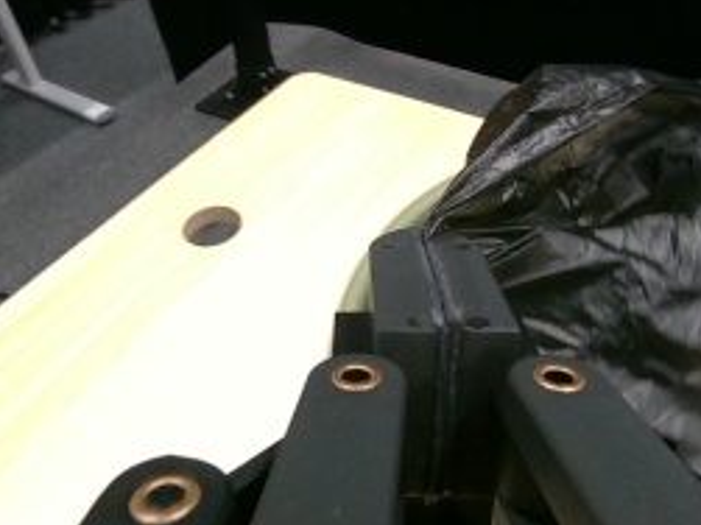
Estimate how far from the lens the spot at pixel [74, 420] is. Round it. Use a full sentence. As far as I can tell, the spot at pixel [74, 420] is 16 inches from the camera.
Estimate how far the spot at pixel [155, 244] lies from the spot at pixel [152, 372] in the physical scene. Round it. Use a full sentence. Taking depth into account, the spot at pixel [152, 372] and the spot at pixel [155, 244] are 5 inches apart.
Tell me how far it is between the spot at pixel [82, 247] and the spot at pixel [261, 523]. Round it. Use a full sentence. From the spot at pixel [82, 247] to the spot at pixel [261, 523] it is 20 inches.
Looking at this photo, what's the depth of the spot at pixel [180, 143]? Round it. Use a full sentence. Along the camera's viewing axis, the spot at pixel [180, 143] is 68 inches out.
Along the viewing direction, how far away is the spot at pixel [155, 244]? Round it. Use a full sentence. Measured from the camera, the spot at pixel [155, 244] is 20 inches away.
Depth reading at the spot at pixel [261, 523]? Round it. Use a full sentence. Seen from the camera, the spot at pixel [261, 523] lies at a depth of 2 inches.
